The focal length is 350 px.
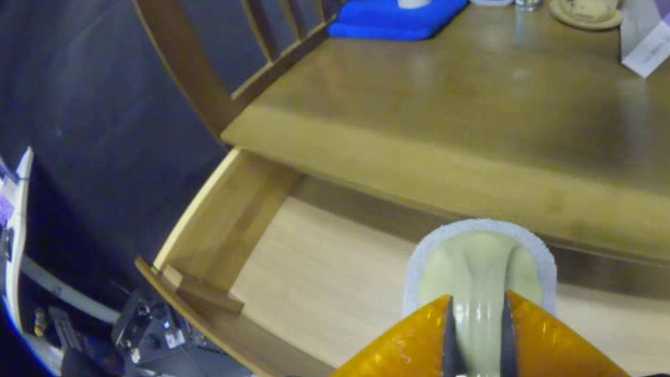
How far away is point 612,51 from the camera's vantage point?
23.2cm

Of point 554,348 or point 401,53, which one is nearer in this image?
point 554,348

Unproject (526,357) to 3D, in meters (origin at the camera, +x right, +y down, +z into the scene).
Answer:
(0.051, 0.062, 0.083)

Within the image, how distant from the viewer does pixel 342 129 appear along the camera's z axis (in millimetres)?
281

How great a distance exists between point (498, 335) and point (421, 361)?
0.042 m

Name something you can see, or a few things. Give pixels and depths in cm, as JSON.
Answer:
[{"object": "pulled-open wooden drawer", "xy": [319, 273], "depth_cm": 34.6}, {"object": "wooden countertop", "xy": [535, 122], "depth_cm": 21.5}, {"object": "folded blue cloth", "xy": [394, 15], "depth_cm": 34.8}, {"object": "handle", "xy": [480, 273], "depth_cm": 13.6}]

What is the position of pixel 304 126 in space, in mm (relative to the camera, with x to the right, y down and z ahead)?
(-29, -60, 301)

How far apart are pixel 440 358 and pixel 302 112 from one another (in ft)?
0.883

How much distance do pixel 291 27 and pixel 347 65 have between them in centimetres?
9.8

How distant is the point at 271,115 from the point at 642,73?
13.85 inches

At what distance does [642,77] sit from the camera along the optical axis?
19.9cm

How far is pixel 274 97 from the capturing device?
35.2 centimetres

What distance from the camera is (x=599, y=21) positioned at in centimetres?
24.4

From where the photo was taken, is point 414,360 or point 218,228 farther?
point 218,228

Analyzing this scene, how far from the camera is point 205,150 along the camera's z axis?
51.57 inches

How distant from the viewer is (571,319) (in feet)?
0.724

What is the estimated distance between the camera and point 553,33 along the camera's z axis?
0.278 meters

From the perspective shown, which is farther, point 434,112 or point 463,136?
point 434,112
